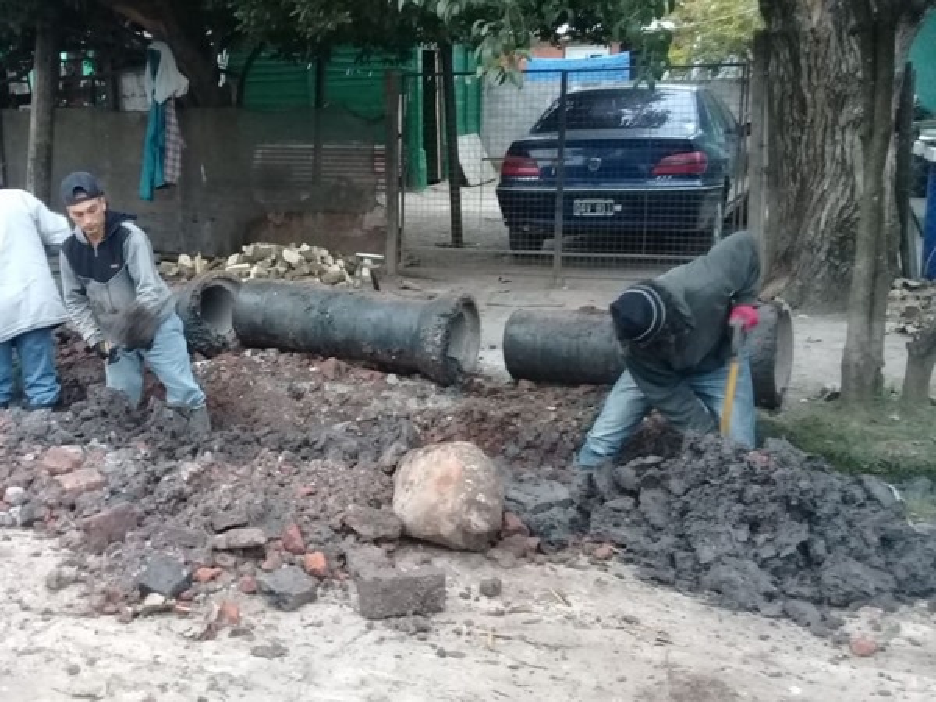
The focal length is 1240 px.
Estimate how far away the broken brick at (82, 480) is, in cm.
585.5
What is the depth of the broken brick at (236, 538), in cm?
517.2
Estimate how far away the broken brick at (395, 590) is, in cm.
480.1
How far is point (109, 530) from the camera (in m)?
5.371
